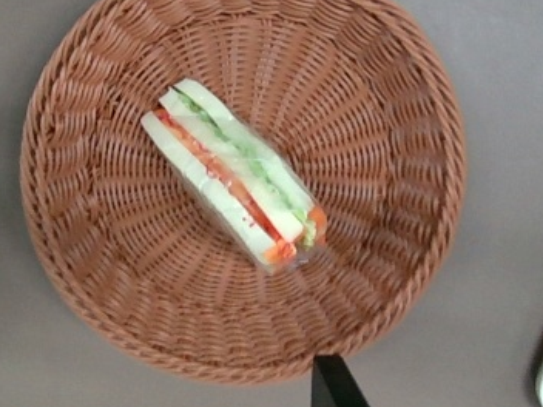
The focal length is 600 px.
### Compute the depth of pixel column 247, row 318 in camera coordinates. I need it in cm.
46cm.

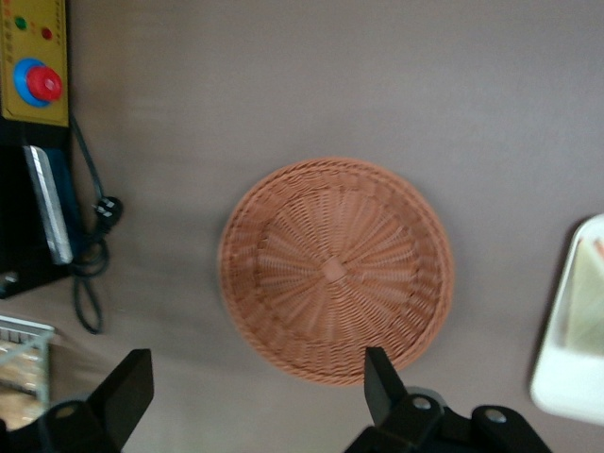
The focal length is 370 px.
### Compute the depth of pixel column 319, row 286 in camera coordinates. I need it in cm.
51cm.

